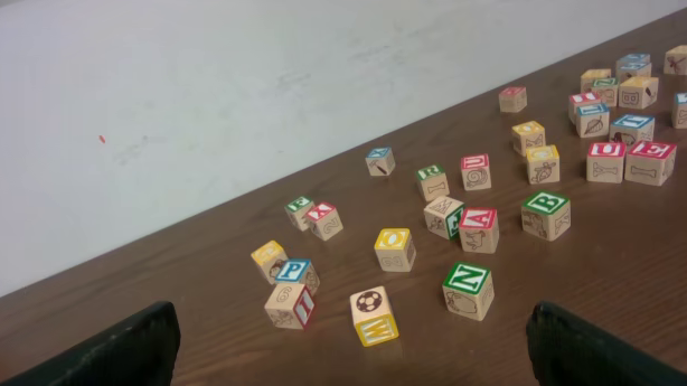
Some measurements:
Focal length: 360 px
Give me the range from the camera to the spot at pixel (333, 15). Measure in centimetres. Number only.
=> 55.2
how far is it the spot at pixel (544, 31) to the spot at pixel (333, 15)
Measure in centimetres. Number only.
=> 39.3
I'd like the distance from the camera to the spot at pixel (253, 193). Measure in centimetres. Number only.
=> 61.5
Which is further into the scene, the spot at pixel (523, 119) or the spot at pixel (544, 31)?
=> spot at pixel (544, 31)
What's the depth of the spot at pixel (309, 182) in this frame in centimetres? Number only.
=> 57.9
